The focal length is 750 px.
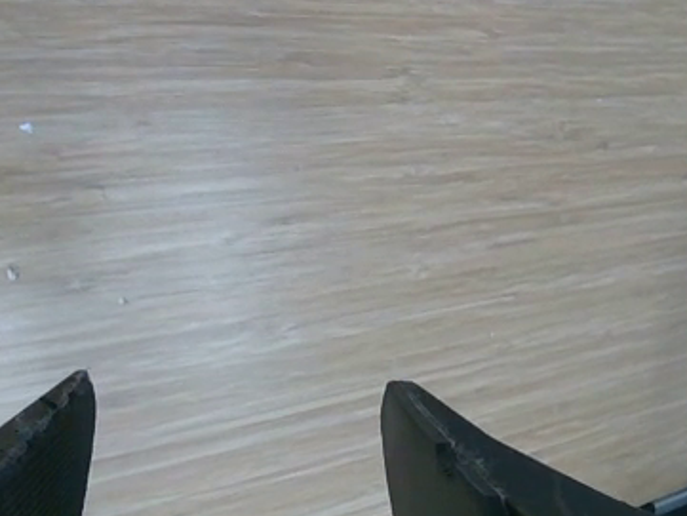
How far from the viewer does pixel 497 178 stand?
1.301ft

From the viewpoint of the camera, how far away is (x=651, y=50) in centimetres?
44.3

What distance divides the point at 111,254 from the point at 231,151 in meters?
0.066

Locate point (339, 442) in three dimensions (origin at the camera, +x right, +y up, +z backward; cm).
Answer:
(-0.2, -9.2, -37.1)

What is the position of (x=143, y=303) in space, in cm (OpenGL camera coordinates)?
(-8.3, -1.9, -30.2)

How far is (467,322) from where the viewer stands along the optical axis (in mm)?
404

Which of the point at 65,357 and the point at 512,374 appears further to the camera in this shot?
the point at 512,374

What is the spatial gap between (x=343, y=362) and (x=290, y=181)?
94mm

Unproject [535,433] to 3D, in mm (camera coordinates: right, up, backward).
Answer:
(113, -104, -451)

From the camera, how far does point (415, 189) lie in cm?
36.9

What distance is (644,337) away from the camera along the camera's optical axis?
490mm

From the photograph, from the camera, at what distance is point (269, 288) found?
33.3cm

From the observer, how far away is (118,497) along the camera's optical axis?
0.310 m

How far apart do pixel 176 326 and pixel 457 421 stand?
0.216 metres

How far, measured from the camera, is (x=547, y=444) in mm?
458

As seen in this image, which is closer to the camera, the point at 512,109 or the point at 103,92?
the point at 103,92

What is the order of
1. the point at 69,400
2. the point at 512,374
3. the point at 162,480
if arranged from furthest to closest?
1. the point at 512,374
2. the point at 162,480
3. the point at 69,400

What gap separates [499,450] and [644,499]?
479 mm

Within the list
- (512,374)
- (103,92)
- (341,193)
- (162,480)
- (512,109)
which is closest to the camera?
(103,92)

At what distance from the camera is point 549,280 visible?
0.432m

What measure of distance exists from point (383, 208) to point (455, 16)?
0.096 m

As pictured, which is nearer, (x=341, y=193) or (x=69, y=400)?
(x=69, y=400)

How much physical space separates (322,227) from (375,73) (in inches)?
2.89
